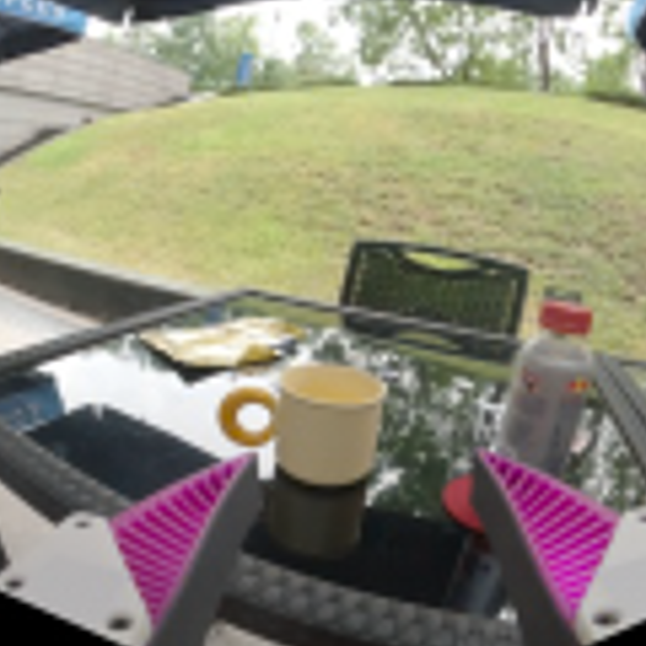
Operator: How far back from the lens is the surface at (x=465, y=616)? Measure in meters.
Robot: 0.237 meters
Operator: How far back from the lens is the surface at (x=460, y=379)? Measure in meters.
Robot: 0.665 meters
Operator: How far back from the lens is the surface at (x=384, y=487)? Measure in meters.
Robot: 0.389 meters
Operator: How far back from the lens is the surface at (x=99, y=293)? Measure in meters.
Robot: 2.954 meters
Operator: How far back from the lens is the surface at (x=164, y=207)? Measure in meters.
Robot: 4.313 meters
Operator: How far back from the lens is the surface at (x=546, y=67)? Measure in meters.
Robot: 4.325 meters
